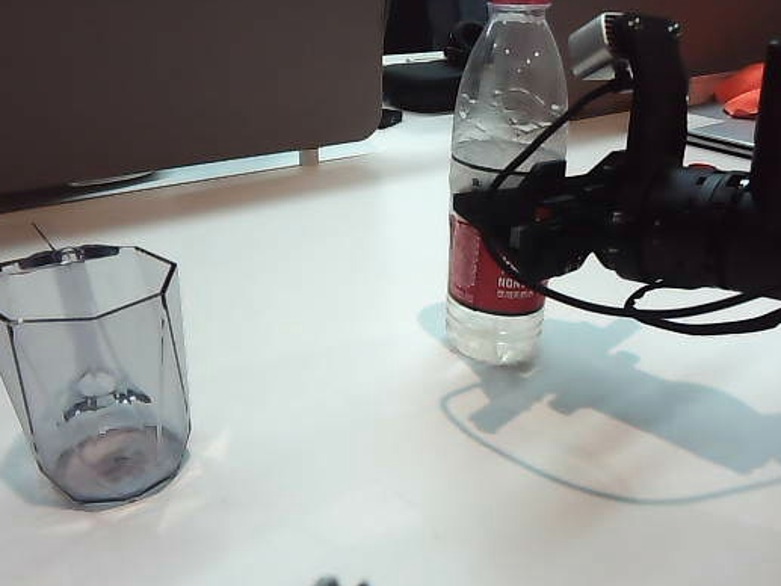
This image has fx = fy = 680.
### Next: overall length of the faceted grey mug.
Roughly 4.9 in at its longest.

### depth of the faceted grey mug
Its depth is about 10.7 in.

